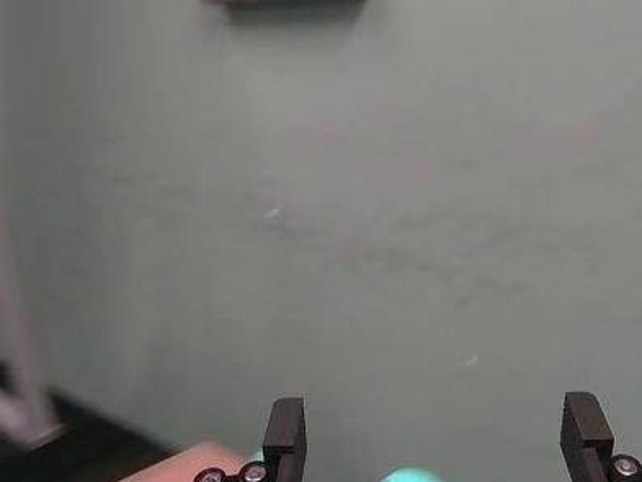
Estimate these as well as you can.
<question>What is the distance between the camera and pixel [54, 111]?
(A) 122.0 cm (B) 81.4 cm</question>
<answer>A</answer>
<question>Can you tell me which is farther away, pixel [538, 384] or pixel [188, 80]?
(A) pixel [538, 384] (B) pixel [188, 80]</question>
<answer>B</answer>
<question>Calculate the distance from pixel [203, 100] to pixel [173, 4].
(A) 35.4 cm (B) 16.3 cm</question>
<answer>B</answer>
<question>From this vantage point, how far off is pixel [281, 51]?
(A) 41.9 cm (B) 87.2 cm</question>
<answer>B</answer>
